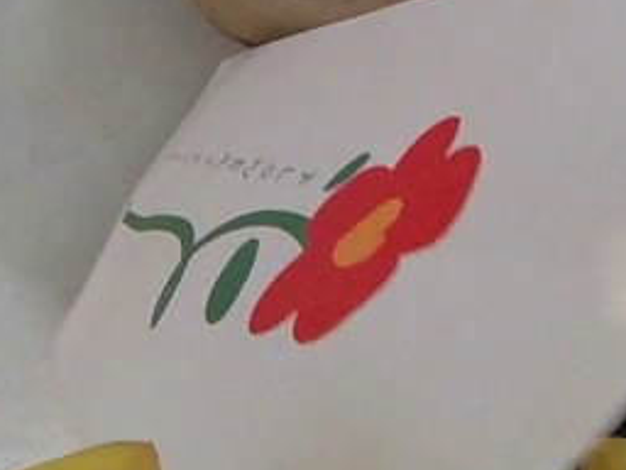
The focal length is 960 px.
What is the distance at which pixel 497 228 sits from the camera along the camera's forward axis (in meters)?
0.11

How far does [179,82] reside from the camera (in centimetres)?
35.0

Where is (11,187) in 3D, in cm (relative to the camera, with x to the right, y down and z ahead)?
(-10.3, -1.7, 33.3)

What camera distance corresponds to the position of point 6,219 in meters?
0.33

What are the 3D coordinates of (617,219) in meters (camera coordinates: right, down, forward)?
(0.031, -0.002, 0.095)

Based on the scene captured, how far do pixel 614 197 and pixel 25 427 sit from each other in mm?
273

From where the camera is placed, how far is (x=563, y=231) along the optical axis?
3.99 inches

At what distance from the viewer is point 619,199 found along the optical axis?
97mm

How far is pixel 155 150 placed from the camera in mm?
345

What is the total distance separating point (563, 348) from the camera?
9.0 centimetres

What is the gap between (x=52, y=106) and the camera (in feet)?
1.11

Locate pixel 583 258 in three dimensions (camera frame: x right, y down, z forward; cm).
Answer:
(2.7, 0.2, 9.6)

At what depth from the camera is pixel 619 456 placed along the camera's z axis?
0.09 m
